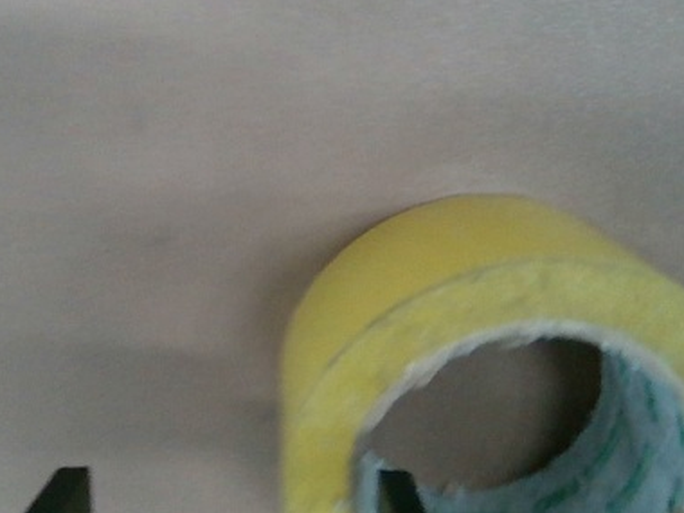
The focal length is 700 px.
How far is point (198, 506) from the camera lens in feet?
0.667

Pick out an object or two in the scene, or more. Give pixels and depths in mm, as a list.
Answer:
- tape [321,472]: 142 mm

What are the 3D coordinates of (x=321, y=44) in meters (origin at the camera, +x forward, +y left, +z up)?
(0.164, 0.005, 0.050)

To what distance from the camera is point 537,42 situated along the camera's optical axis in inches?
6.58

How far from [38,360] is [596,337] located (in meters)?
0.140

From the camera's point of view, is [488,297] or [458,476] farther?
[458,476]

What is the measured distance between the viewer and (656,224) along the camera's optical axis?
18.4 centimetres

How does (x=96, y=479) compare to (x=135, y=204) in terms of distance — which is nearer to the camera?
(x=135, y=204)

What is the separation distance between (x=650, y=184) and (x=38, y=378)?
16.9 cm

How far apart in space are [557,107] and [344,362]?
8.5 centimetres

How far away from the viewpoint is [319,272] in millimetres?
182

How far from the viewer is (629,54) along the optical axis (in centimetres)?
17.0

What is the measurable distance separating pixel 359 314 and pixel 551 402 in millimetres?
84

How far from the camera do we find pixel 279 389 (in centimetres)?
19.2

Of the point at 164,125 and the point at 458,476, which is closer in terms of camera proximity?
the point at 164,125

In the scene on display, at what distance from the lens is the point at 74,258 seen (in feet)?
0.577

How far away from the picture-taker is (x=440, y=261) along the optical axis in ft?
0.456

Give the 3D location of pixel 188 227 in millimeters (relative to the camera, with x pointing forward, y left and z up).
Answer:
(176, 39, 7)
